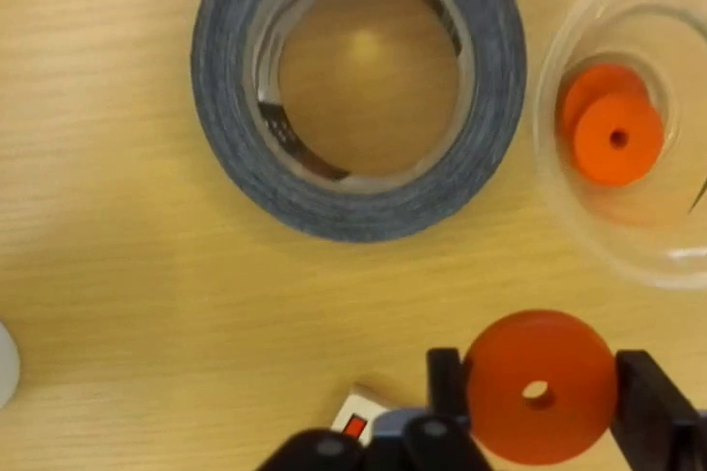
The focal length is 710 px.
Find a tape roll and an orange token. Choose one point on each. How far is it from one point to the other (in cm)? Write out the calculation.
Tape roll: pixel (334, 204), depth ≈ 26.6 cm
Orange token: pixel (539, 360), depth ≈ 16.0 cm
Difference across the image ≈ 7.7 cm
Depth difference = 26.6 − 16.0 = 10.6 cm
Total distance = √(difference across the image² + depth difference²) = √(7.7² + 10.6²) = 13.1 cm
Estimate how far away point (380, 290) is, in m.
0.323
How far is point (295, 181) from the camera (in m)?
0.264
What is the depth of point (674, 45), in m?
0.294
